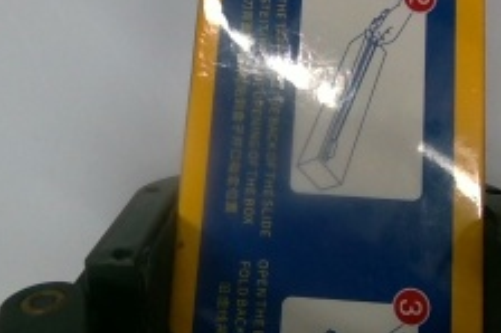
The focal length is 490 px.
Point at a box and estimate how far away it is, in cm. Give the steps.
Position in the image: (325, 320)
Edges: (182, 190), (479, 192)
Span in the image = √((479 − 182)² + (192 − 190)²) = 297 px
Physical span ≈ 5.0 cm
Distance from the camera = focal length × physical span ÷ span in the image = 490 × 5.0 ÷ 297 = 8.2 cm
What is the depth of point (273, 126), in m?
0.083
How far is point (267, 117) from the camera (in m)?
0.083
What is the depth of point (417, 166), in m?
0.082
